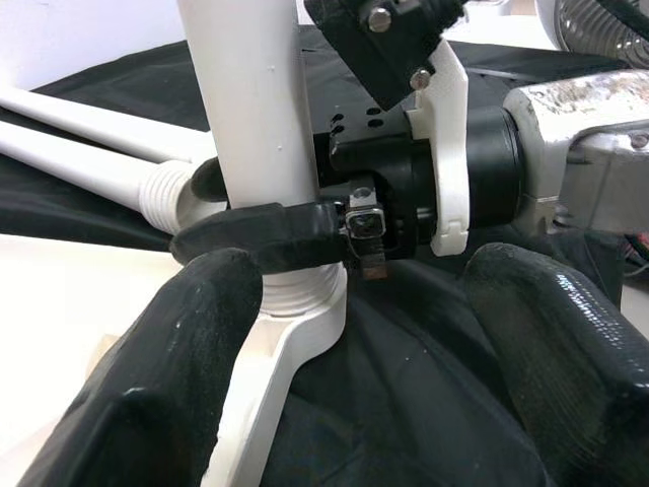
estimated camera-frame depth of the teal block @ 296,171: Not in view.
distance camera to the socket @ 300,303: 17.8 cm.
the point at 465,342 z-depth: 20.2 cm.
